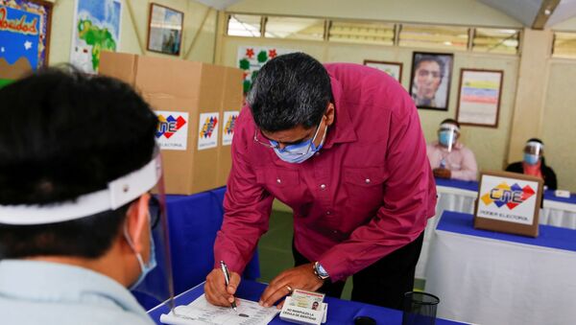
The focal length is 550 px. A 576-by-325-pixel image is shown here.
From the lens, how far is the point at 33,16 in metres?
3.86

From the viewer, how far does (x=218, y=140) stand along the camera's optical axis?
2625 mm

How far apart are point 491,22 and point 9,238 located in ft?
20.5

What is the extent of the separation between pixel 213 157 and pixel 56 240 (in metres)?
2.01

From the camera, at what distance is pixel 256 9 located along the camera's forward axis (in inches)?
266

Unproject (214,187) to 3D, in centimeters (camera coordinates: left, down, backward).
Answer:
(36, 12, -270)

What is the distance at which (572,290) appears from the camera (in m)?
2.44

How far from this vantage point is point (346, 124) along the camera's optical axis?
5.13 feet

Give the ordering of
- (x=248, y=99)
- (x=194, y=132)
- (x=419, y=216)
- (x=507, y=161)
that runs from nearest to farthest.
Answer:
(x=248, y=99), (x=419, y=216), (x=194, y=132), (x=507, y=161)

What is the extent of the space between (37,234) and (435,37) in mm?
6234

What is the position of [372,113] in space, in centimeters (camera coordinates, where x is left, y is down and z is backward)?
(-24, -14, -156)

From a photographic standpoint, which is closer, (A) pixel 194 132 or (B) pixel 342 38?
(A) pixel 194 132

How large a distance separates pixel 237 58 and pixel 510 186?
4845mm

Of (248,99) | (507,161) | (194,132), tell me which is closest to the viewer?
(248,99)

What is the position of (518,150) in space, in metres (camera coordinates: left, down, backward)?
(-2.54, -0.14, -6.06)

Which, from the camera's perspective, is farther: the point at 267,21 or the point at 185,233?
the point at 267,21

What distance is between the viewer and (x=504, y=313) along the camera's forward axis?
2537 millimetres

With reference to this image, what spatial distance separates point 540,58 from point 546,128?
0.78 m

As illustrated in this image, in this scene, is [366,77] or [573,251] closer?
[366,77]

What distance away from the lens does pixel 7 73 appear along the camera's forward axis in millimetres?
3592

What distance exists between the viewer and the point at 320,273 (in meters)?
1.60

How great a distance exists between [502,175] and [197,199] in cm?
142

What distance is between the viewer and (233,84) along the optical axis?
8.49 ft
